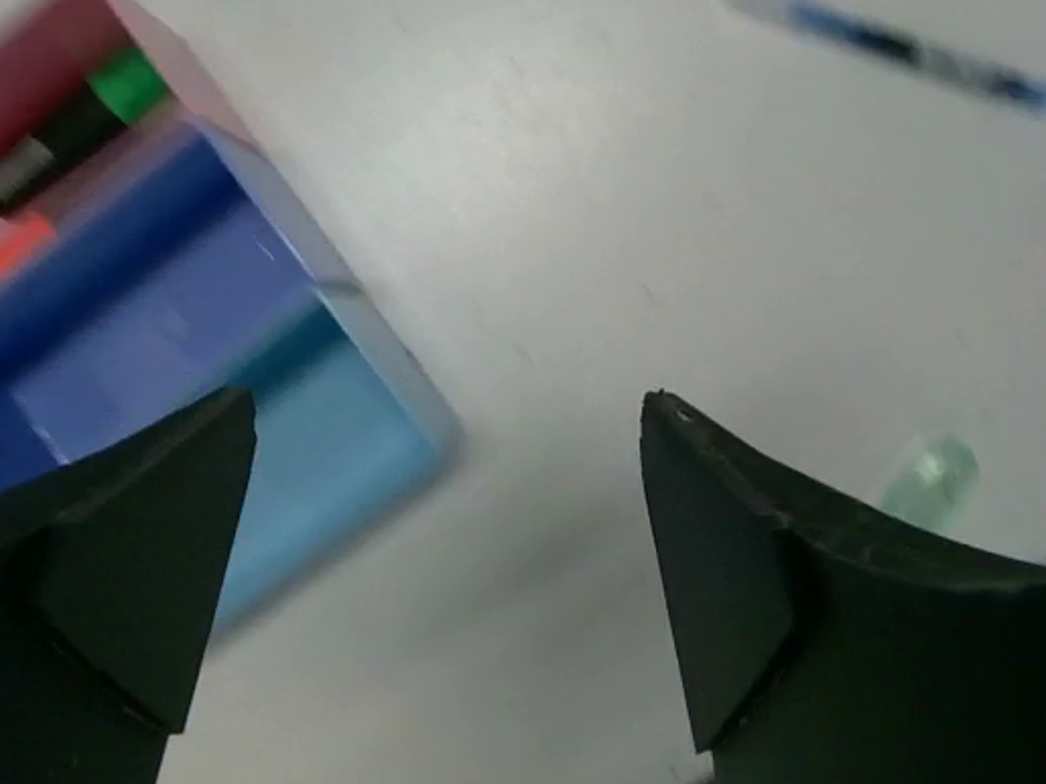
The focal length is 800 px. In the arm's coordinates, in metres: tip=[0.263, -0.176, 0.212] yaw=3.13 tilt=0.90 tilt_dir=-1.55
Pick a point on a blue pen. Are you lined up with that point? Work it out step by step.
Blue pen: at (764, 3)
Going straight down, the gripper lands at: (482, 360)
Error right in the picture: about 0.122 m
Error up in the picture: about 0.153 m
Picture right, in the arm's axes = (cos(yaw), sin(yaw)) = (cos(3.13), sin(3.13)) = (-1.000, 0.012)
Picture up, in the arm's axes = (-sin(yaw), cos(yaw)) = (-0.012, -1.000)
Move = error right * picture right + error up * picture up = 0.122 * (-1.000, 0.012) + 0.153 * (-0.012, -1.000) = (-0.124, -0.152) m
New position = tip + move = (0.263, -0.176) + (-0.124, -0.152) = (0.139, -0.328) m
Distance to move = sqrt((-0.124)^2 + (-0.152)^2) = 0.196 m
Lined up (within 0.02 m)? 0.196 >= 0.02, so no
